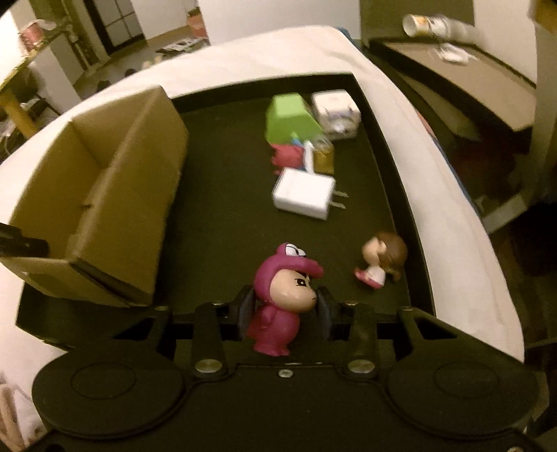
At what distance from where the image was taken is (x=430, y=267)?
17.9 centimetres

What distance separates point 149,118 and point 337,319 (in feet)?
0.668

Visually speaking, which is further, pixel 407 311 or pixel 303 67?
pixel 303 67

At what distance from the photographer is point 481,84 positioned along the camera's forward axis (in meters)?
0.339

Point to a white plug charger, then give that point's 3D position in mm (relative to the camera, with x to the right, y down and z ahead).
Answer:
(303,196), at (14, -24, 211)

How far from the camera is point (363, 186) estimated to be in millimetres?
230

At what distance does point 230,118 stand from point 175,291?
217 millimetres

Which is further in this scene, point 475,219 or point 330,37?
point 330,37

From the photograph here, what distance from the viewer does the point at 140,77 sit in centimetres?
44.0

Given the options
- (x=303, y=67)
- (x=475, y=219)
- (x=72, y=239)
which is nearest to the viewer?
(x=475, y=219)

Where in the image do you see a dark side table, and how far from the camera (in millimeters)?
(469,80), 348 millimeters

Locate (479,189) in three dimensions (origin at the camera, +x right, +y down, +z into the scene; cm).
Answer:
(41.8, -7.9, 44.0)

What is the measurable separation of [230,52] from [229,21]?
0.952 m

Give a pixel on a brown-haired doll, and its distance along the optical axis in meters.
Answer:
[381, 259], 0.167 meters

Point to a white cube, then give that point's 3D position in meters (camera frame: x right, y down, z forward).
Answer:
[336,111], at (0.049, -0.110, 0.229)

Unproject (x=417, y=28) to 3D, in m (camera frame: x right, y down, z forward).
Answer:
(0.305, -0.458, 0.411)

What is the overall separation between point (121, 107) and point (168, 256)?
170 millimetres

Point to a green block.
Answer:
(290,116)

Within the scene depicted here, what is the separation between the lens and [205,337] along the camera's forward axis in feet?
0.224

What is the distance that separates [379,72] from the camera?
12.29 inches

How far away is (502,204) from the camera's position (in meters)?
0.394

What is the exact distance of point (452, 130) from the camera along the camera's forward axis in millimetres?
288

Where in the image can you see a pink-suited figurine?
(278, 296)
